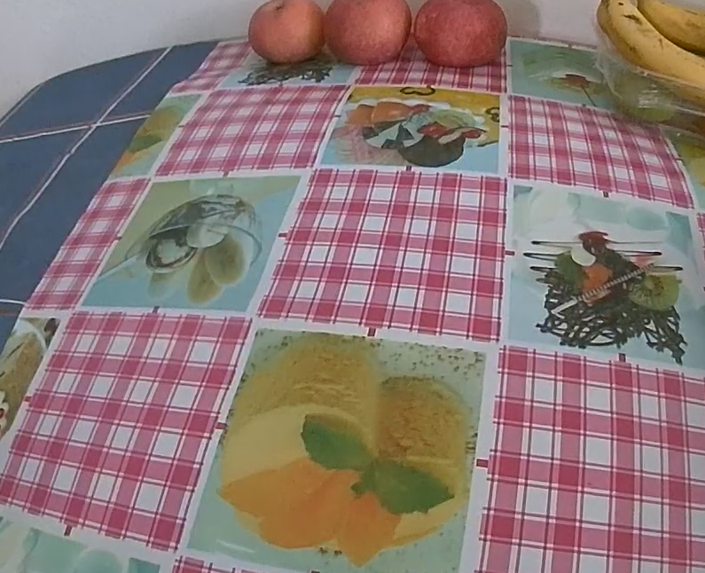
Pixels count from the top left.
Between pixel (679, 35) and pixel (113, 521), the lens is nearest to pixel (113, 521).
The depth at pixel (51, 429) is 0.240 m.
Measured from the camera, pixel (210, 139) is 0.382 m away.
From where the picture was taken, pixel (13, 475) is about 0.225 m away.
Pixel (14, 215) is more remote from the camera than pixel (30, 278) by 0.058 m.
